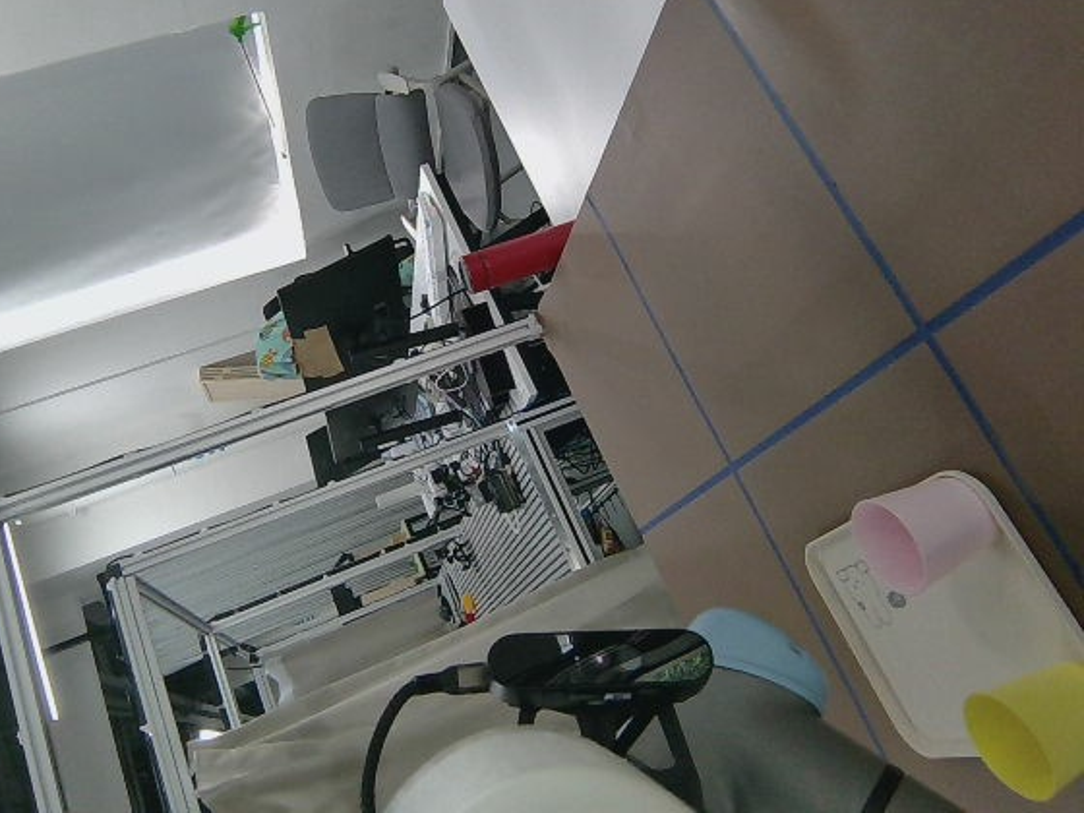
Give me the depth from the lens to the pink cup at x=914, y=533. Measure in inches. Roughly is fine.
Around 25 in
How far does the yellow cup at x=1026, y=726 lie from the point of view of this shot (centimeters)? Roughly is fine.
Around 64 cm
